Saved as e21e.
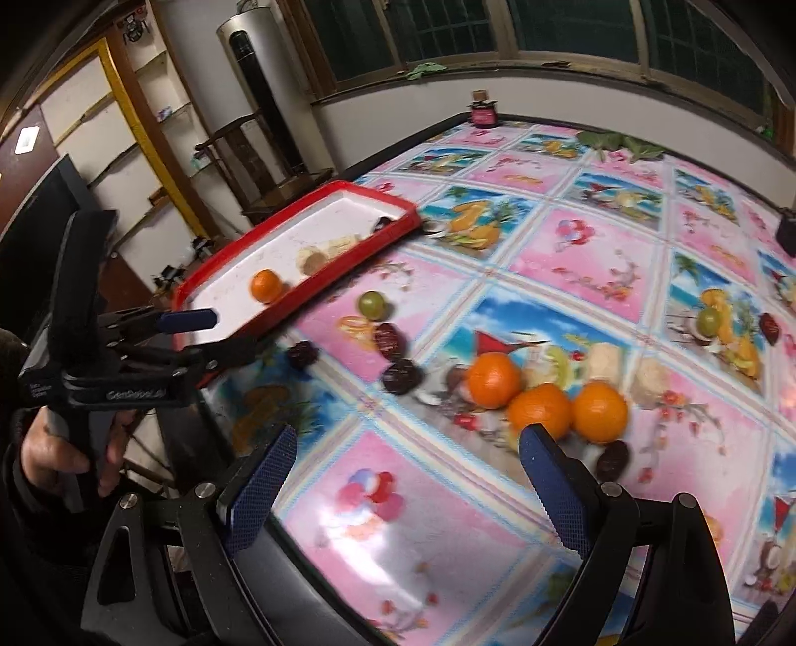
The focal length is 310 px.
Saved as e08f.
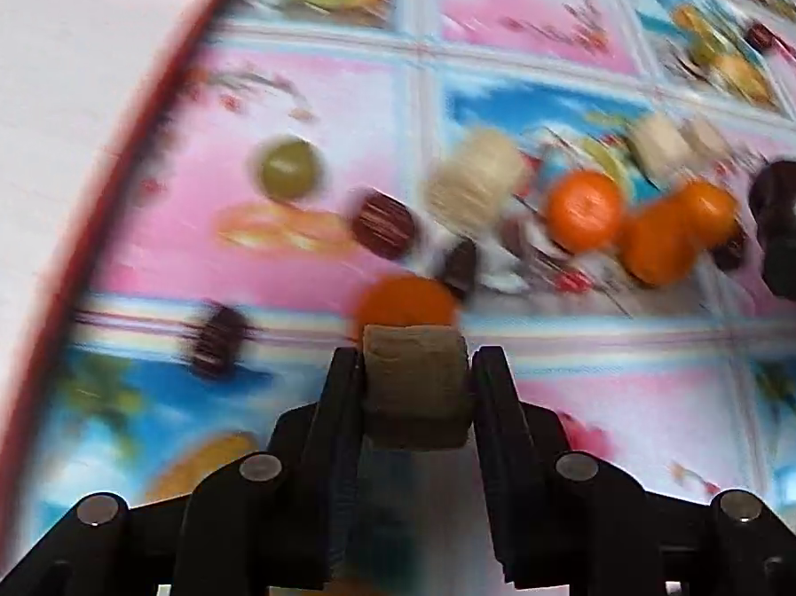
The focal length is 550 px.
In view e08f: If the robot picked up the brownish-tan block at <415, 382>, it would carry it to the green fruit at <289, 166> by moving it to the left in the frame.
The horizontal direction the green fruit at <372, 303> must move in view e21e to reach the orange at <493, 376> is right.
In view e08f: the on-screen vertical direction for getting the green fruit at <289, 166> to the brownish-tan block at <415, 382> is down
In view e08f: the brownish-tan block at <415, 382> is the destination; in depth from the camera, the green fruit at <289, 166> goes closer
